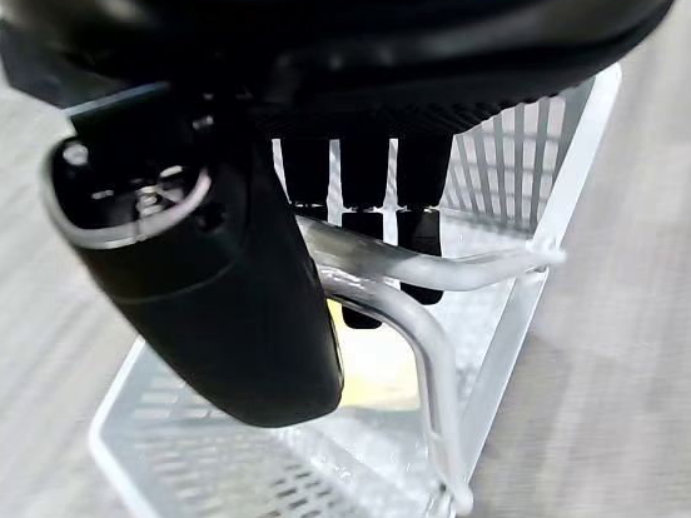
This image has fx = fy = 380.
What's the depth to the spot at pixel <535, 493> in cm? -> 50.3 centimeters.
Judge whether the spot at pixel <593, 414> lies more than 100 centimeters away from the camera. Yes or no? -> No.
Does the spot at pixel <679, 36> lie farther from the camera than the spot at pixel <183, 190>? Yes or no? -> Yes.
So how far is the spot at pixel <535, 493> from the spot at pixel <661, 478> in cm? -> 14.9 centimeters.
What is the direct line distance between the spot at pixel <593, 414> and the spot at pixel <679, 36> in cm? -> 78.4 centimeters.
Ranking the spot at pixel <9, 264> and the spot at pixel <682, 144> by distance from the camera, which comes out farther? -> The spot at pixel <9, 264>.
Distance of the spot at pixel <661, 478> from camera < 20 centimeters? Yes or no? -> No.
